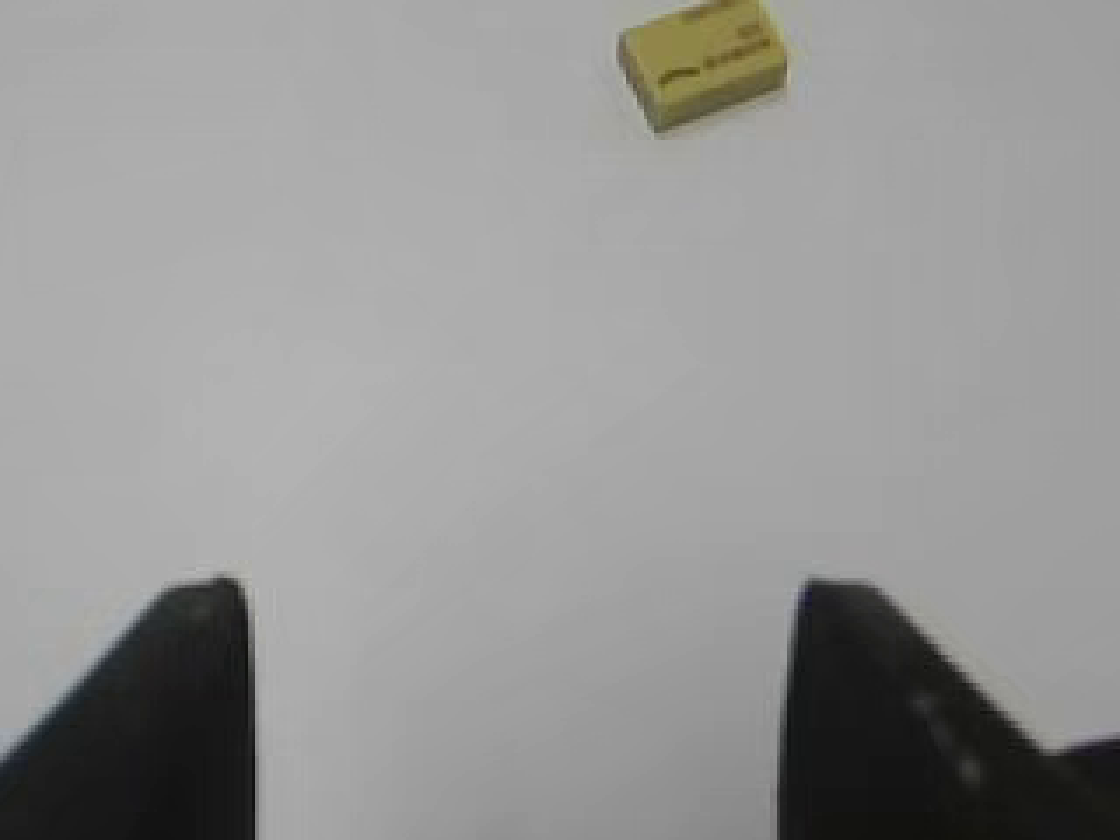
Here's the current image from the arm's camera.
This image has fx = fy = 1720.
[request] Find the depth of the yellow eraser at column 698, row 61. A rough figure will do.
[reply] approximately 37cm
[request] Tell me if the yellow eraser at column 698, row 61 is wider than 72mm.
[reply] no
